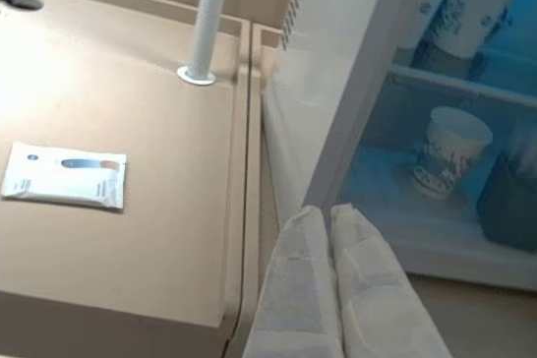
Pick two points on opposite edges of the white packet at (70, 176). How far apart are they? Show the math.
Actual span ~ 12.3 cm
Edges: (6, 169), (123, 183)
Apparent span = sqrt((123 - 6)**2 + (183 - 169)**2) = 118 px
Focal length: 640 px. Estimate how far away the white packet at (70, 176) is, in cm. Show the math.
Depth = focal length * actual span / apparent span = 640 * 12.3 / 118 = 66.7 cm
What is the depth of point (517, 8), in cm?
74.6
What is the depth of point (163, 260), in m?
0.652
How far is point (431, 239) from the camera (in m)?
0.714
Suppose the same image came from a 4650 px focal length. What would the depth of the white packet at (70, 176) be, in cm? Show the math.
Depth = focal length * actual span / apparent span = 4650 * 12.3 / 118 = 484.7 cm
